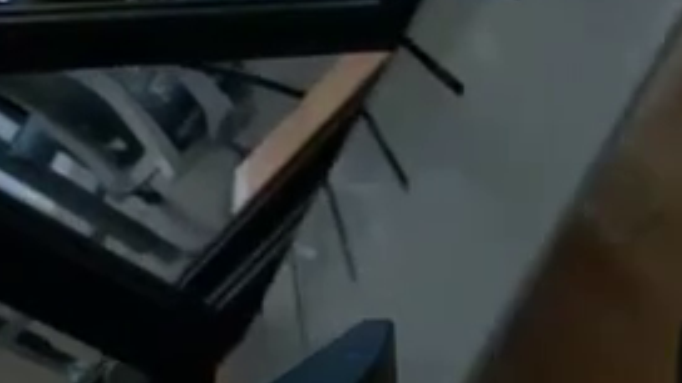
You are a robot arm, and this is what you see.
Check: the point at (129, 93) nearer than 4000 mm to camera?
yes
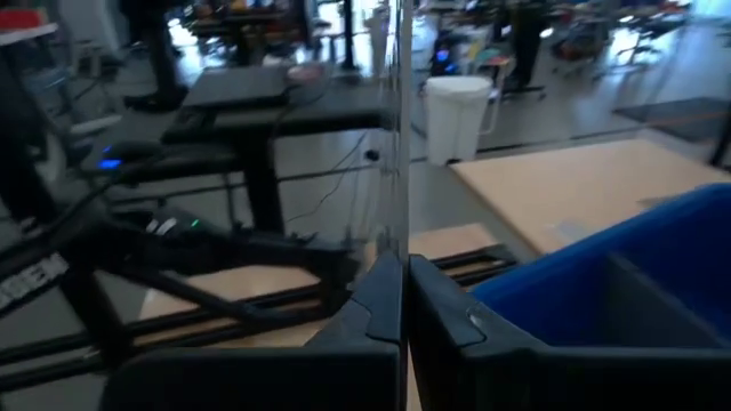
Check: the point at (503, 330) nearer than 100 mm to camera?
yes
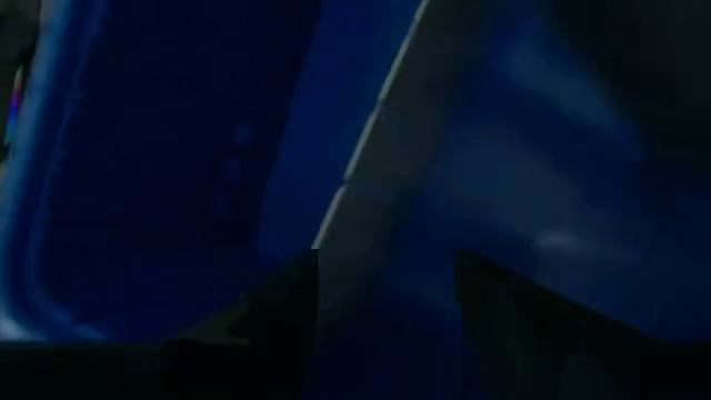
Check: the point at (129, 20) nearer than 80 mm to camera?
no
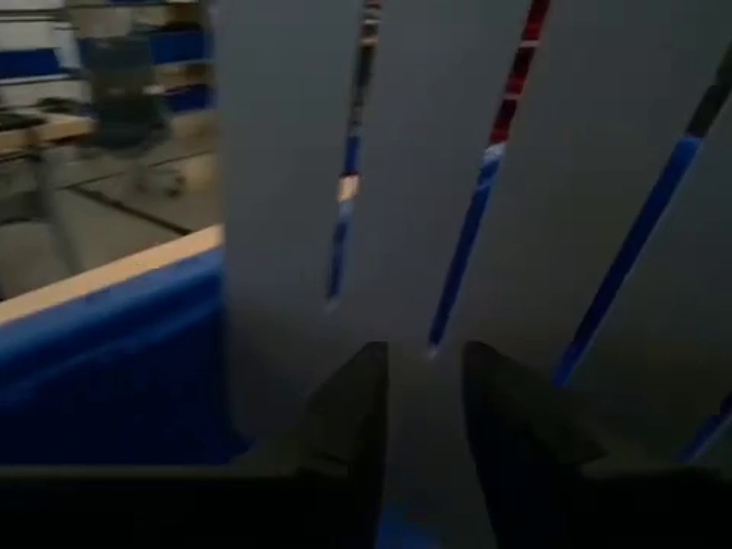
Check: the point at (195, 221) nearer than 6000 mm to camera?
yes
